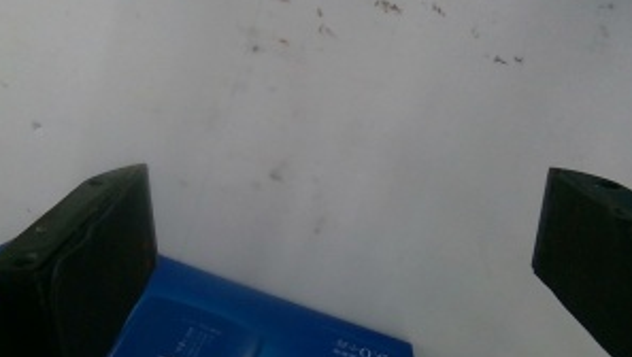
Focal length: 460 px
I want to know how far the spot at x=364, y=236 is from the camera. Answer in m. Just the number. 0.286
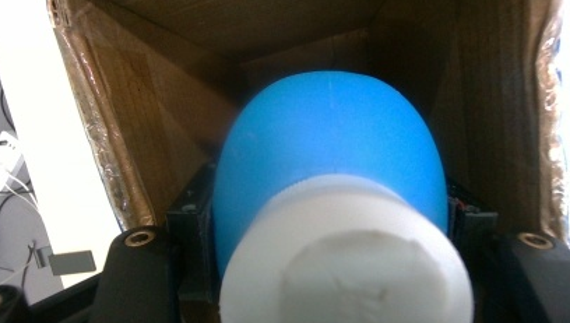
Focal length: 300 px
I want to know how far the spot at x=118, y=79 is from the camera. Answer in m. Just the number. 0.066
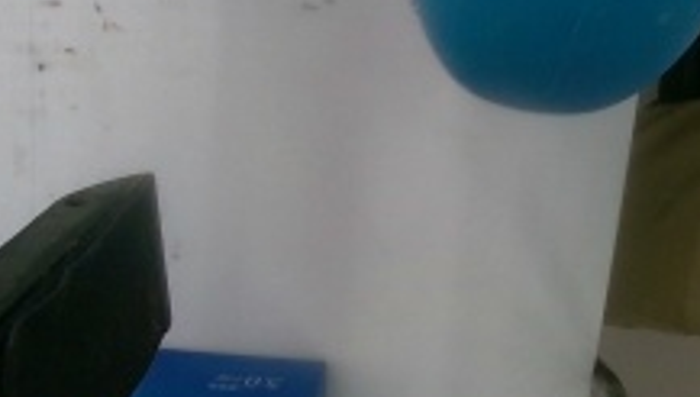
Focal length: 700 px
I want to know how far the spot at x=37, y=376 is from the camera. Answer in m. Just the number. 0.070
